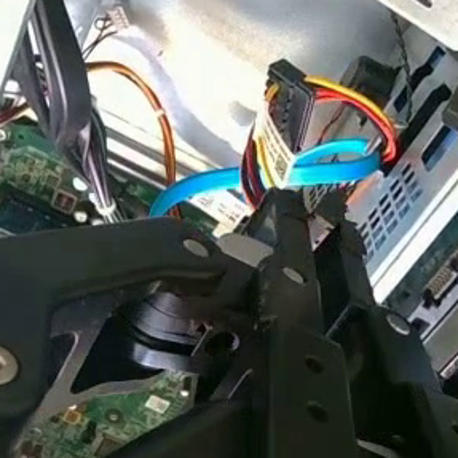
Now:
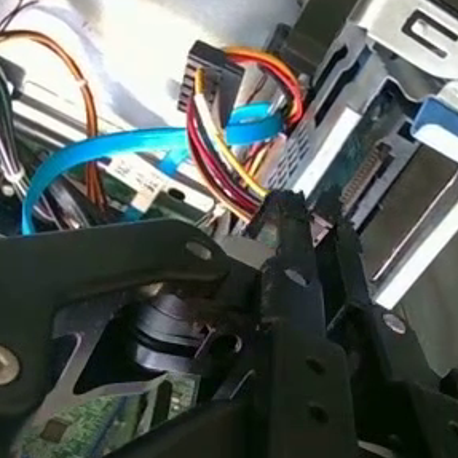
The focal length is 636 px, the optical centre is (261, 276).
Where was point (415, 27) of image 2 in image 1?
out of view
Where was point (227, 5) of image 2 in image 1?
[304, 35]
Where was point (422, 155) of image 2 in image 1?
out of view
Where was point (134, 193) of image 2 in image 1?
[215, 223]
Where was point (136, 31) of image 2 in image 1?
[211, 60]
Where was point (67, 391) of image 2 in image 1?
on the gripper
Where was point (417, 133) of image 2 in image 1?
out of view
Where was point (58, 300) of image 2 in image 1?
on the gripper
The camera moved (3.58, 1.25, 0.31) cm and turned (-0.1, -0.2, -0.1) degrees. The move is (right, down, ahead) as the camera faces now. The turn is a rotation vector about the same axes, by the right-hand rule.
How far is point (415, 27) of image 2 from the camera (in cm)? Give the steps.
Same point in image 1: out of view, so can't triangulate
Depth by eye ≈ 13.2 cm
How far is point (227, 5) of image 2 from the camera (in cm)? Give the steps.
Same point in image 1: (304, 35)
Lens distortion: small
With the camera's turn undone = (304, 35) rotated by (0.1, 0.2, 0.1) degrees = (307, 34)
Parallax in x = 307 - 227 = 80 px
Pixels from centre = 307 - 261 = 46 px
Depth = (focal length × move right - pixels from centre × move ahead) / parallax = (636 × 3.58 - 46 × 0.31) / 80 = (2276.88 - 14.26) / 80 = 2262.62 / 80 = 28.3 cm
